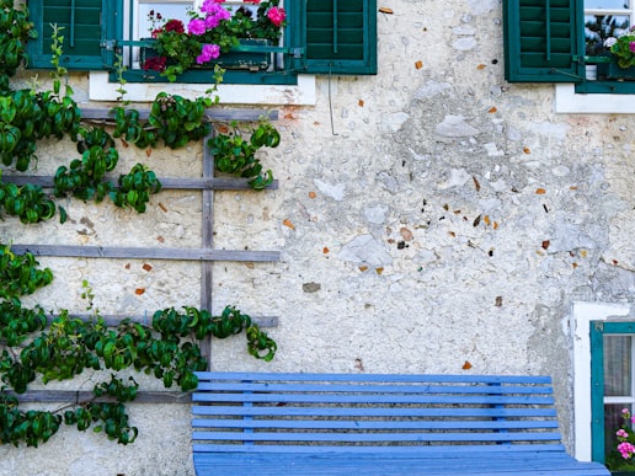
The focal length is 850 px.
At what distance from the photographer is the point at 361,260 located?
4.29 meters

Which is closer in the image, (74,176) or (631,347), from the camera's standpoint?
(74,176)

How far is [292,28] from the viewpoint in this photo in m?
4.19

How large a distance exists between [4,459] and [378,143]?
93.7 inches

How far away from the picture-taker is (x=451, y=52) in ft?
14.4

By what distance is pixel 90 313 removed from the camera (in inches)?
158

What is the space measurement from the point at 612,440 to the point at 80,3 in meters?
3.51

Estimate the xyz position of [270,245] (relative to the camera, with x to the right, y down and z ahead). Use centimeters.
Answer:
(-24, 3, 420)

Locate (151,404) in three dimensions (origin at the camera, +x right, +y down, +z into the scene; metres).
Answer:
(-0.80, 0.80, 4.10)

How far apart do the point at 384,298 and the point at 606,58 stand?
166 cm

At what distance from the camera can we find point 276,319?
4.19m

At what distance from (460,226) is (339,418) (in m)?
1.12

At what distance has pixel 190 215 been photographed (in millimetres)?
4119

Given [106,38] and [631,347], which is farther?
[631,347]

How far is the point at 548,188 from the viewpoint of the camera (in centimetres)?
447

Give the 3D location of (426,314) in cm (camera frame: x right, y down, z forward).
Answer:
(53, 37, 436)

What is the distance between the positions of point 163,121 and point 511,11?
1842 millimetres

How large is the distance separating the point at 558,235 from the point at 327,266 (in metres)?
1.18

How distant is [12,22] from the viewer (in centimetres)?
378

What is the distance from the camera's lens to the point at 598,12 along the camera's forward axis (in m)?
4.67
